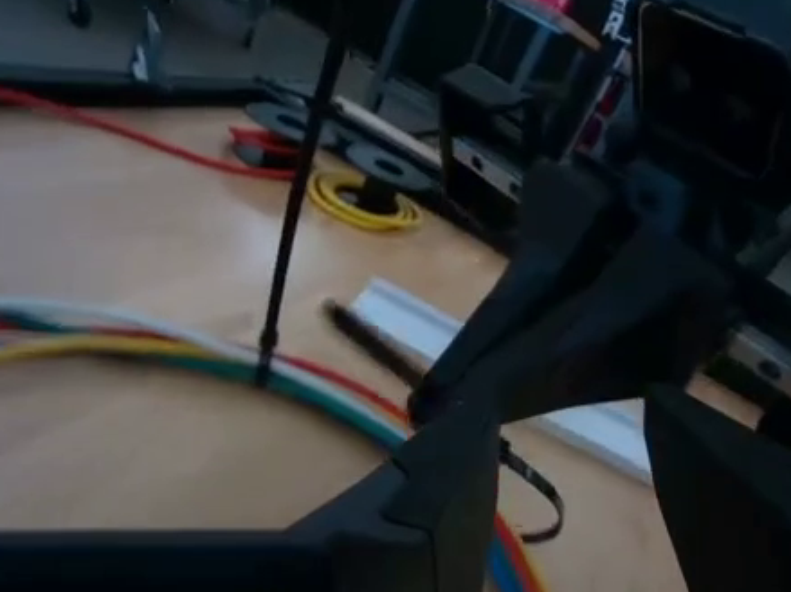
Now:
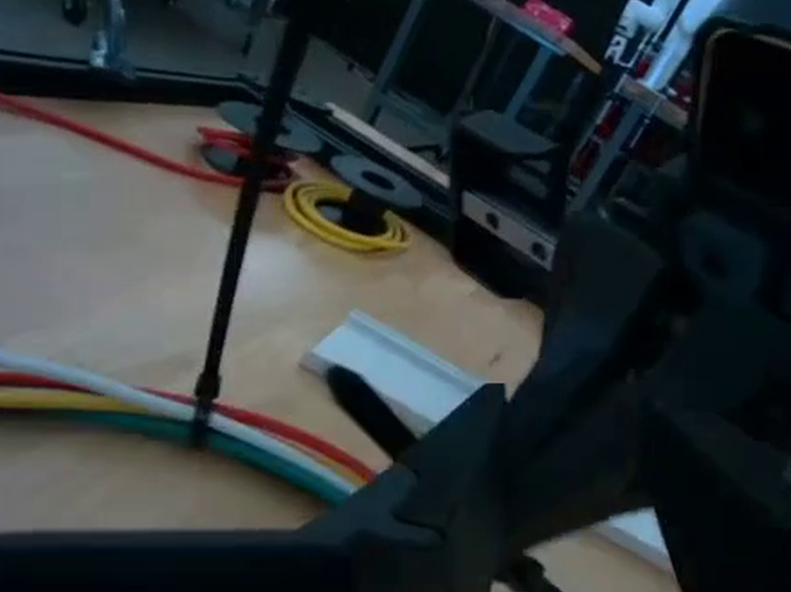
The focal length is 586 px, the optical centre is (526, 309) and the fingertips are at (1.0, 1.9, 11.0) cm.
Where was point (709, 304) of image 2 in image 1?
[639, 233]
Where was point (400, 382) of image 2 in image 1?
[418, 336]
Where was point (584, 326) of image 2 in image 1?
[540, 252]
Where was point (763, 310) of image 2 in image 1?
[677, 237]
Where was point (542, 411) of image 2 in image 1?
[496, 320]
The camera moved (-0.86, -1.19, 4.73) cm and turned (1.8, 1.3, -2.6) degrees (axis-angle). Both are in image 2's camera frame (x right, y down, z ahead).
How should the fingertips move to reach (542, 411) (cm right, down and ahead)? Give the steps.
Match in image 1: (496, 320)
Lens distortion: small
Corrected for the turn = (496, 320) rotated by (-1.8, -1.3, 2.6) degrees = (482, 337)
Shift in y = 337 - 411 = -74 px
Pixels from centre = 337 - 309 = 28 px
Depth = (focal length · move down - pixels from centre · move ahead) / shift = (586 · (-1.19) - 28 · 4.73) / (-74) = (-697.34 - 132.44) / (-74) = -829.78 / (-74) = 11.2 cm
Right of the camera = (x - centre x) · depth / focal length = (542 - 526) · 11.2 / 586 = 0.3 cm
Down from the camera = (y - centre y) · depth / focal length = (411 - 309) · 11.2 / 586 = 1.9 cm
From the fingertips = (right, down, depth) - fingertips = (0.3, 1.9, 11.2) - (1.0, 1.9, 11.0) = (-0.7, 0.0, 0.2) cm
Would closing now pinch that exact spot? yes
